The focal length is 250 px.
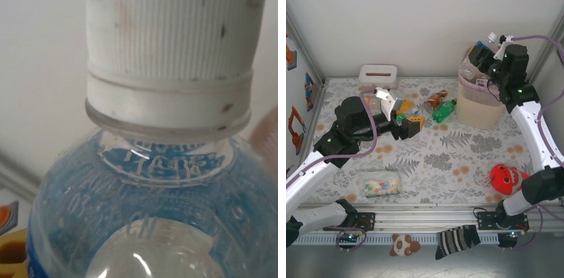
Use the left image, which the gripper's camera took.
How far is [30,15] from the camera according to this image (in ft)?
1.477

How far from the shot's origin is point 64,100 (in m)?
0.579

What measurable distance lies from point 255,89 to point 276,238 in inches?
16.21

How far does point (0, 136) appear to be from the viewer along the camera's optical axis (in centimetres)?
76.7

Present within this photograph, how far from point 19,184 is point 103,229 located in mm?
874

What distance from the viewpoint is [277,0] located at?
31.9 cm

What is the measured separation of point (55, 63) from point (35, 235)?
1.628 ft

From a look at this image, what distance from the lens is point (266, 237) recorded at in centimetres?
6.1

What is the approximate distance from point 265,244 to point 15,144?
81.6 cm

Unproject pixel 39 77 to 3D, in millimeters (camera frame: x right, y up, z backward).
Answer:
(-209, 131, -549)

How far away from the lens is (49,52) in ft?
1.620

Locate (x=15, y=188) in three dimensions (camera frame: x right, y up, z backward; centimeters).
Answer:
(-39.2, -15.7, -83.5)

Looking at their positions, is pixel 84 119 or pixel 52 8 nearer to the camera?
pixel 52 8

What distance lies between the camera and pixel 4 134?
75.2cm

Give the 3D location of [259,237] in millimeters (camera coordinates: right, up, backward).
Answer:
(30, -25, -61)

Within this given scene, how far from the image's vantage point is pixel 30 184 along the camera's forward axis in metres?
0.871

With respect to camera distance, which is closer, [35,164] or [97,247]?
[97,247]

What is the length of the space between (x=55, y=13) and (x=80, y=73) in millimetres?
116

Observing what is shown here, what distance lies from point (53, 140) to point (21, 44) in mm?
281

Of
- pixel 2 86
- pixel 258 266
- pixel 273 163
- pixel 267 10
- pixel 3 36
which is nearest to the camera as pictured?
pixel 258 266

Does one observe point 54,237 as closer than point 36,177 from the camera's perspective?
Yes

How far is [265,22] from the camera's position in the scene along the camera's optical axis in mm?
342

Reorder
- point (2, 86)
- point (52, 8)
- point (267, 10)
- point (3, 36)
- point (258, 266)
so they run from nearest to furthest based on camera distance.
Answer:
point (258, 266) < point (267, 10) < point (52, 8) < point (3, 36) < point (2, 86)
